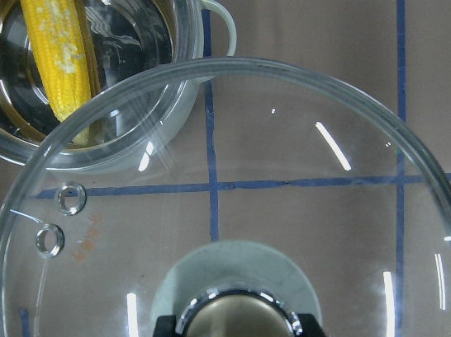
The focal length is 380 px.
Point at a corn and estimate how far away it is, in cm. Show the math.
Position in the image: (57, 24)
Edges: (36, 62), (92, 49)
Apparent size = √((92 - 36)² + (62 - 49)²) = 57 px
True size ≈ 5.9 cm
Depth = focal length · true size / apparent size = 380 · 5.9 / 57 = 39.3 cm
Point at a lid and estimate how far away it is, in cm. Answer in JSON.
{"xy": [293, 197], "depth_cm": 47.7}
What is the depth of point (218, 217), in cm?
47.6
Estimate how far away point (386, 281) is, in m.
0.489
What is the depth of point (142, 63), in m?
0.421
